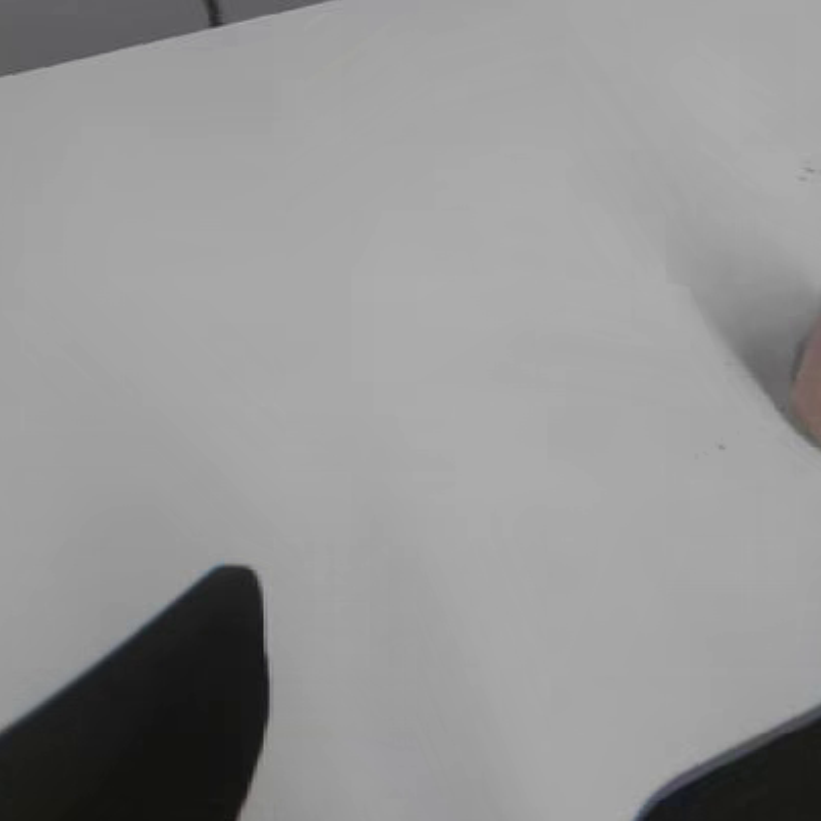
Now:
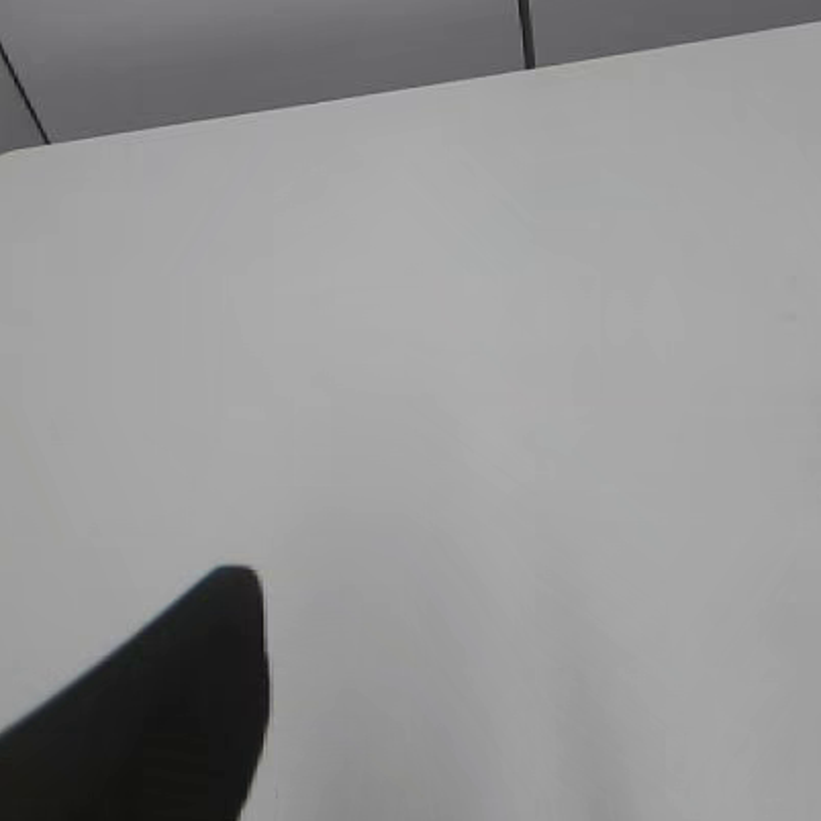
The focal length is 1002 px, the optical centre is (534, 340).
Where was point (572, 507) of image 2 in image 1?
[323, 495]
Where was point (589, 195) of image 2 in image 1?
[299, 162]
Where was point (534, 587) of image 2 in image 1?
[292, 587]
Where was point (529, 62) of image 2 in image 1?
[217, 22]
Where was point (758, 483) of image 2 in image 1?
[507, 436]
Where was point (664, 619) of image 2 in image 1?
[431, 592]
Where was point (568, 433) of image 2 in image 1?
[309, 419]
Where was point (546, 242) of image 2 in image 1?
[259, 217]
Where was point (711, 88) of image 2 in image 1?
[412, 38]
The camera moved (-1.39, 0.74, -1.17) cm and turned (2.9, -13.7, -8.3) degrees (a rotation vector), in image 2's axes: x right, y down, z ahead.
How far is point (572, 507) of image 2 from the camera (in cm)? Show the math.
Match in image 1: (323, 495)
Lens distortion: small
Corrected for the turn = (323, 495) rotated by (-2.9, 13.7, 8.3) degrees = (541, 529)
Disparity in x = 541 - 572 = -31 px
Pixels from centre = 541 - 534 = 7 px
Depth = (focal length * move right - pixels from centre * move ahead) / disparity = (1002 * (-1.39) - 7 * (-1.17)) / (-31) = (-1392.78 - (-8.19)) / (-31) = -1384.59 / (-31) = 44.7 cm
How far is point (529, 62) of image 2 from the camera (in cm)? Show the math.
Match in image 1: (217, 22)
Lens distortion: small
Corrected for the turn = (217, 22) rotated by (-2.9, 13.7, 8.3) degrees = (511, 65)
Disparity in x = 511 - 529 = -18 px
Pixels from centre = 511 - 534 = -23 px
Depth = (focal length * move right - pixels from centre * move ahead) / disparity = (1002 * (-1.39) - (-23) * (-1.17)) / (-18) = (-1392.78 - 26.91) / (-18) = -1419.69 / (-18) = 78.9 cm
